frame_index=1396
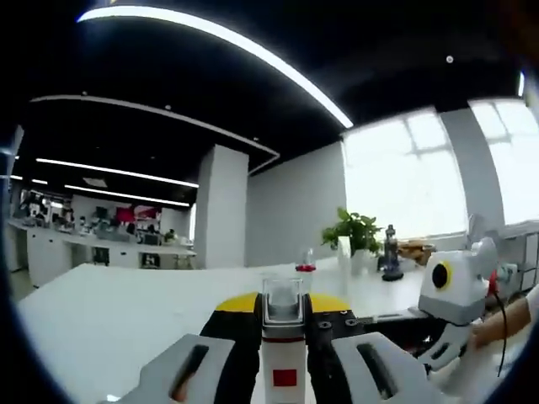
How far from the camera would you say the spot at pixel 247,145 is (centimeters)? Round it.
306 centimeters

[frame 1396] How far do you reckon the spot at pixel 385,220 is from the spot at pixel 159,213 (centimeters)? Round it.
518 centimeters

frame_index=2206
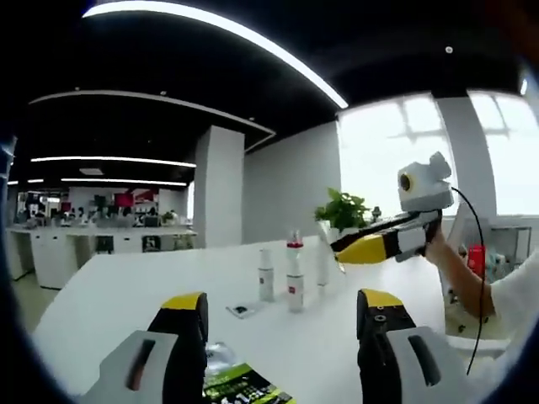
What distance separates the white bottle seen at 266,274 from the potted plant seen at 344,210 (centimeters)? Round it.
75 centimeters

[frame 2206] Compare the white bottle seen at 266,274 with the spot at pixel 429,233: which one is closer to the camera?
the spot at pixel 429,233

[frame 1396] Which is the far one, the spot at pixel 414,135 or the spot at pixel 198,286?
the spot at pixel 414,135

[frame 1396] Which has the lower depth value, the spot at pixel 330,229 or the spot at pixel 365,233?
the spot at pixel 365,233

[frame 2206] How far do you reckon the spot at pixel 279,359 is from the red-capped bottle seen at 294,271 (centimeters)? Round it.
18 centimeters

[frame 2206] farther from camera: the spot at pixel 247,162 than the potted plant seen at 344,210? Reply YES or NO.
YES

